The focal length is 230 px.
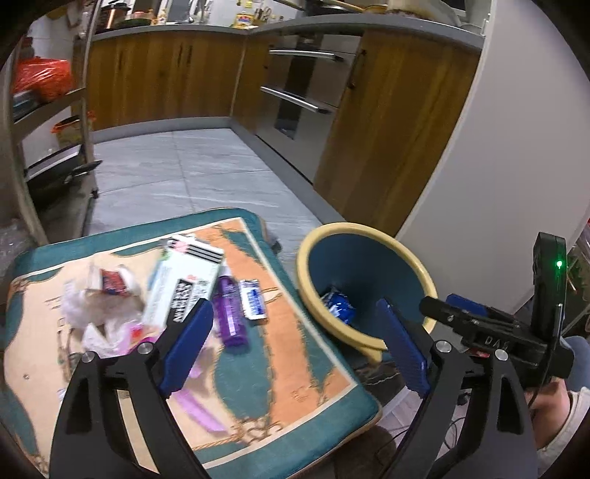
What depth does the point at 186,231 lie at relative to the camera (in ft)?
1.149

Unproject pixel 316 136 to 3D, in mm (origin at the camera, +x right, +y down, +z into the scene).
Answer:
(92, -389, 770)

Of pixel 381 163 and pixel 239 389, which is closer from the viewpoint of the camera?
pixel 239 389

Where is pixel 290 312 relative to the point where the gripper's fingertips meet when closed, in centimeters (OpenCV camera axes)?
(-0.1, 5.8, 15.8)

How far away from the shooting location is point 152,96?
1.037 meters

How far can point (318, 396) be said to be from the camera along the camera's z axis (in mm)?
211

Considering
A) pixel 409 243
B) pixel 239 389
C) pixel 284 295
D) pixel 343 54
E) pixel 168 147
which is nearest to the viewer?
pixel 239 389

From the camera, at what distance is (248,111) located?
1207mm

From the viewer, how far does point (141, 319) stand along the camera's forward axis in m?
0.207

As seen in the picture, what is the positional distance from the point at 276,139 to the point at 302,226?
1.590 ft

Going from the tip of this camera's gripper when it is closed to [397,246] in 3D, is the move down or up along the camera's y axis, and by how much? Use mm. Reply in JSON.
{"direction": "up", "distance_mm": 26}

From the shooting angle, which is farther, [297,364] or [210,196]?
[210,196]

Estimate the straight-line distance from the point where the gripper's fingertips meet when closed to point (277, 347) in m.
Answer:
0.151

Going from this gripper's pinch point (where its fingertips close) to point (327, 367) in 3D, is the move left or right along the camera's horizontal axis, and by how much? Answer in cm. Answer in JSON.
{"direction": "right", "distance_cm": 4.3}

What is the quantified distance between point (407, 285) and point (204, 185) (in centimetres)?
83.4

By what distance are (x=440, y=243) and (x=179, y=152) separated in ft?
4.108

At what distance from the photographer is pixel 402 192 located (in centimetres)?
53.9

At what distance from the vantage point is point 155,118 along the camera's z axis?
1.159 meters

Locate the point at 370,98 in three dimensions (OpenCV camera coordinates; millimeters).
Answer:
(230, -419, 535)

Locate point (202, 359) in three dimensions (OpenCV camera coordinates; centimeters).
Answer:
(-10.1, 13.2, 21.8)

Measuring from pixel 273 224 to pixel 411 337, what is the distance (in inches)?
29.24

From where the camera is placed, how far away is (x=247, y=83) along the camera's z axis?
1.161 meters

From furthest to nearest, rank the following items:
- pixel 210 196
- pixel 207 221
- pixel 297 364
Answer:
pixel 210 196
pixel 207 221
pixel 297 364

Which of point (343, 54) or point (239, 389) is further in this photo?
point (343, 54)

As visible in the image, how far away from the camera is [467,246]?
1.073 ft

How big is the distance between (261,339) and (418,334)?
214mm

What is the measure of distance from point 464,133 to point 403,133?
0.227 m
